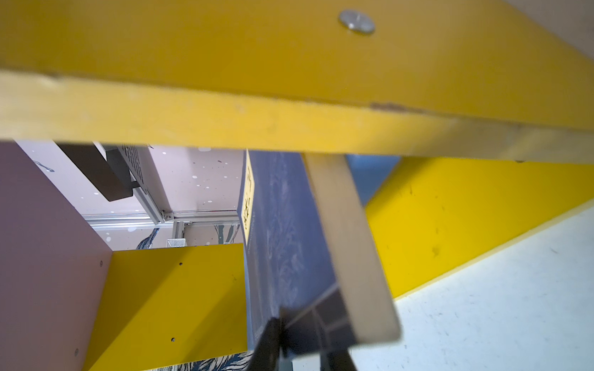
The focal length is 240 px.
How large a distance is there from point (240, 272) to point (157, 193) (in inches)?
16.27

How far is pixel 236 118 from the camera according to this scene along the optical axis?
0.043 m

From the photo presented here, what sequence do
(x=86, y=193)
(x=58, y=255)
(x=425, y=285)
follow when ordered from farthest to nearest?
(x=86, y=193) > (x=58, y=255) > (x=425, y=285)

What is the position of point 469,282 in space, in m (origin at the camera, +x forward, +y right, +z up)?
(0.177, 0.131, -0.068)

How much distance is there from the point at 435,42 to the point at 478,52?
1.8 cm

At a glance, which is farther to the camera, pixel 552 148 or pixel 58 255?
pixel 58 255

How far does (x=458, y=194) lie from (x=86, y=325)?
544mm

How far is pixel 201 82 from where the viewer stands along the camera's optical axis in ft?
0.127

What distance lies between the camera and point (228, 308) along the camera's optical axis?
465 millimetres

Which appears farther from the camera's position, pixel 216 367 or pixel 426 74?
pixel 216 367

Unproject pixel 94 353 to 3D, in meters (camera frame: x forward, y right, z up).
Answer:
(0.388, -0.328, -0.255)

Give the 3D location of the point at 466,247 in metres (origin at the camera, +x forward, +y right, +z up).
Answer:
(0.168, 0.121, -0.042)

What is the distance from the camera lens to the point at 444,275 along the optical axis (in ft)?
0.626

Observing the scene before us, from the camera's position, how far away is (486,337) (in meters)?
0.165

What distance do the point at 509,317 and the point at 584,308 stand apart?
40 mm

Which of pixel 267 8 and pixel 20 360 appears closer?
pixel 267 8

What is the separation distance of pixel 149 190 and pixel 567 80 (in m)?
0.787

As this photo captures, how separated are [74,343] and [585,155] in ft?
1.826

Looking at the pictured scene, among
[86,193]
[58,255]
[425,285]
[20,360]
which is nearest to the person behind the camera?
[425,285]

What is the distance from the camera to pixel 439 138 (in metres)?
0.056

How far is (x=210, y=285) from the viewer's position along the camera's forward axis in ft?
1.578

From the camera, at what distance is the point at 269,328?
0.083 m

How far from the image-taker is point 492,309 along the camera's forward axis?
0.161 m
